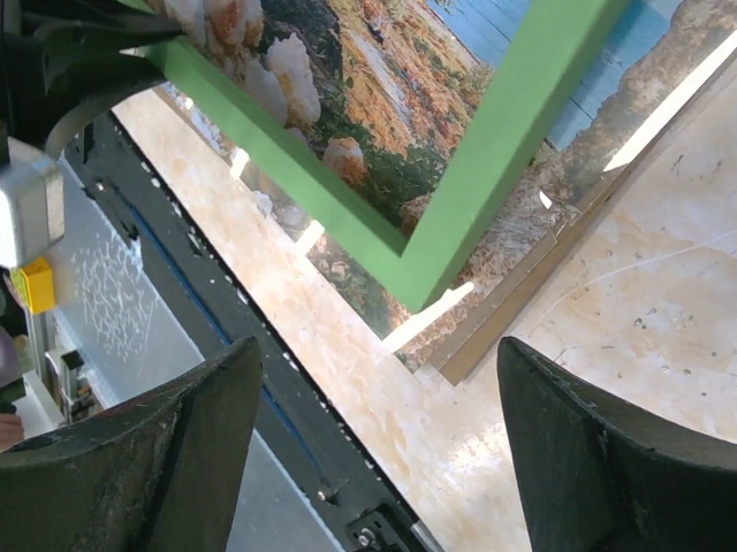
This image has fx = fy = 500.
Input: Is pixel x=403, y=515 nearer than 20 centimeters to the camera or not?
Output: No.
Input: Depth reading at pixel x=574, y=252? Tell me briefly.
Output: From the viewpoint of this photo, pixel x=574, y=252 is 19.4 centimeters away.
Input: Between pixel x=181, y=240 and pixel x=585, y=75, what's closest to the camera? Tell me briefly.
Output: Looking at pixel x=181, y=240 and pixel x=585, y=75, what sits nearer the lens is pixel x=585, y=75.
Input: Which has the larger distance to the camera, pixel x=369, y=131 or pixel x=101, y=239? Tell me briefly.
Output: Comparing pixel x=101, y=239 and pixel x=369, y=131, the more distant object is pixel x=101, y=239.
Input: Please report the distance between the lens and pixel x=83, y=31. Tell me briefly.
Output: Pixel x=83, y=31 appears at a camera distance of 22.8 centimeters.
